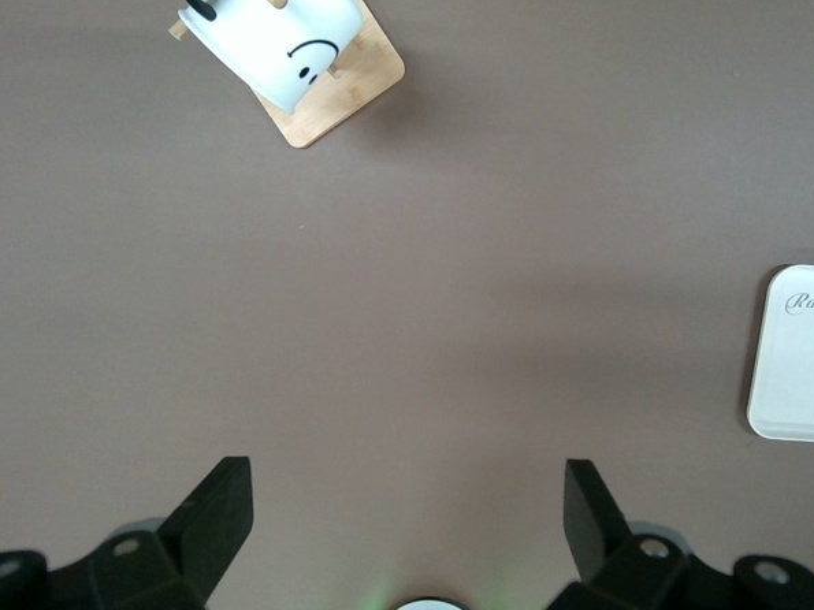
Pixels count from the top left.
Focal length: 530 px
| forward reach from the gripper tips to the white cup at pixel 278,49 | 193 millimeters |
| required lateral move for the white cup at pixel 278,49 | left |
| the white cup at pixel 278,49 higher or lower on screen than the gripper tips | higher |
